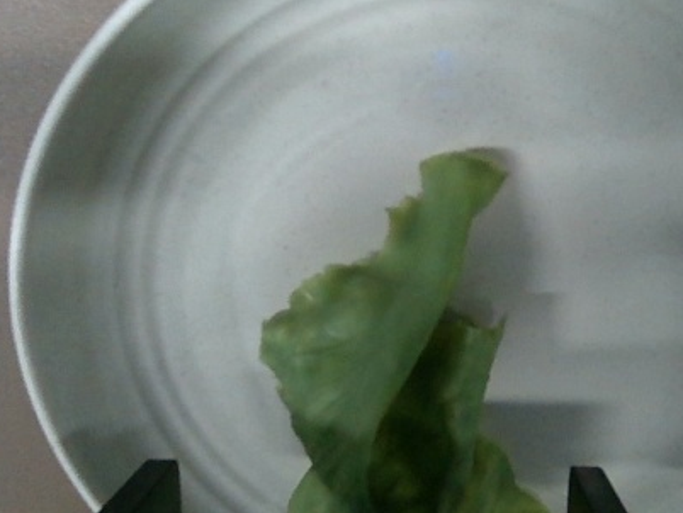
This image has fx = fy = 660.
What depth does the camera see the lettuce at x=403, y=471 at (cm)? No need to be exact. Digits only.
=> 14
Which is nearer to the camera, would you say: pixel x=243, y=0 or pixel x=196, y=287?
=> pixel x=243, y=0
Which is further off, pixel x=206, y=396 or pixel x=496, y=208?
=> pixel x=206, y=396
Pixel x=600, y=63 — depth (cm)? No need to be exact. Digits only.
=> 13
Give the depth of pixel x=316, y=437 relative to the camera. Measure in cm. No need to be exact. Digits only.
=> 14
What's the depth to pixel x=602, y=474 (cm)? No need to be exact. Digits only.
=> 14
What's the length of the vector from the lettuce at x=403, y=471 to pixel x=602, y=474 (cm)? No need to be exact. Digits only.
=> 4
